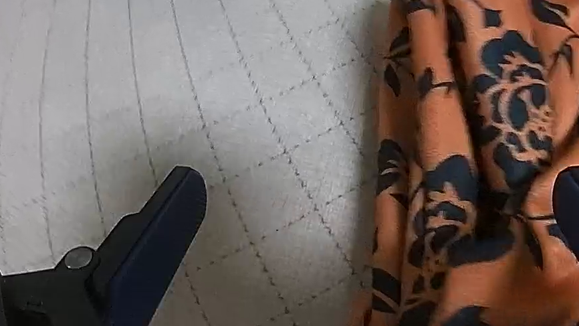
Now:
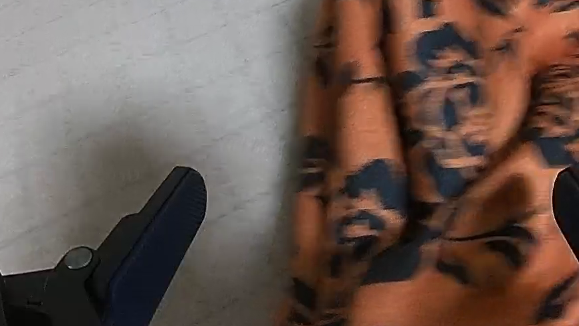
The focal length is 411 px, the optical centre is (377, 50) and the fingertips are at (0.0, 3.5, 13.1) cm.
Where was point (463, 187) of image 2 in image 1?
[530, 178]
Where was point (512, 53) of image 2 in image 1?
[568, 57]
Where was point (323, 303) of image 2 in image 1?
[407, 290]
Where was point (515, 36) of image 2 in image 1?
[570, 42]
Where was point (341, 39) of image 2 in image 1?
[416, 48]
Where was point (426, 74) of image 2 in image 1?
[497, 77]
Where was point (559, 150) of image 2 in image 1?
out of view
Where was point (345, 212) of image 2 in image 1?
[427, 205]
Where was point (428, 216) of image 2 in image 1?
[501, 206]
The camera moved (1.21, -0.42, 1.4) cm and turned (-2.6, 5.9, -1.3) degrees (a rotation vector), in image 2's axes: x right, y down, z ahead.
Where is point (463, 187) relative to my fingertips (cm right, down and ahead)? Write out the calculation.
Same point in image 1: (530, 178)
Lens distortion: too large to triangulate
Depth ≈ 12.7 cm
Right of the camera ≈ 2.8 cm
Down from the camera ≈ 4.5 cm
Offset = (right, down, depth) − fingertips = (2.8, 4.5, 12.7) − (0.0, 3.5, 13.1) = (2.8, 1.0, -0.4) cm
Is that point where the fingertips would close? maybe
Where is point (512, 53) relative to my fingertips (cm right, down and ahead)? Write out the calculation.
Same point in image 1: (568, 57)
Lens distortion: too large to triangulate
Depth ≈ 16.5 cm
Right of the camera ≈ 5.6 cm
Down from the camera ≈ 0.1 cm
Offset = (right, down, depth) − fingertips = (5.6, 0.1, 16.5) − (0.0, 3.5, 13.1) = (5.6, -3.4, 3.4) cm
Is that point where the fingertips would close? no
